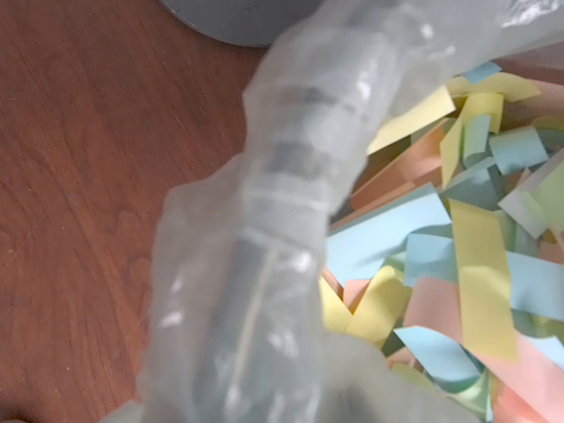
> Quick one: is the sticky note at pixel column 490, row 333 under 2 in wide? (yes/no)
yes
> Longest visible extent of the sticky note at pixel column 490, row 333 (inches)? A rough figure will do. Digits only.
2
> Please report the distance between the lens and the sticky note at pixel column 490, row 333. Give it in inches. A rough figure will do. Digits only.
6
